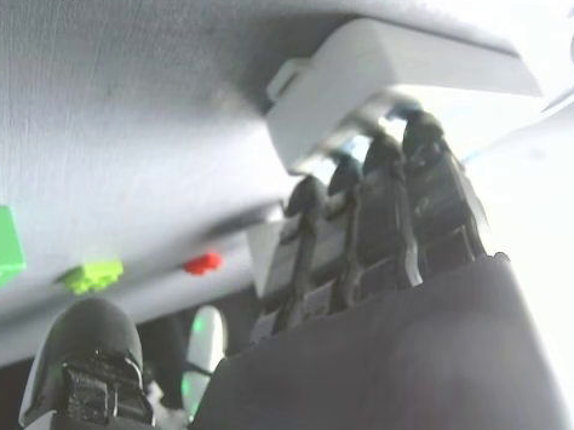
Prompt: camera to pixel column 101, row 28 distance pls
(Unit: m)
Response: Depth: 0.097 m.

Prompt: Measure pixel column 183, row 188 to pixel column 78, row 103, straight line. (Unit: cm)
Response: Around 9.4 cm, point to point.

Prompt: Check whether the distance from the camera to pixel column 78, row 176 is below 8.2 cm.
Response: No.

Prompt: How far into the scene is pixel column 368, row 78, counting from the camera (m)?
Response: Estimated at 0.132 m.

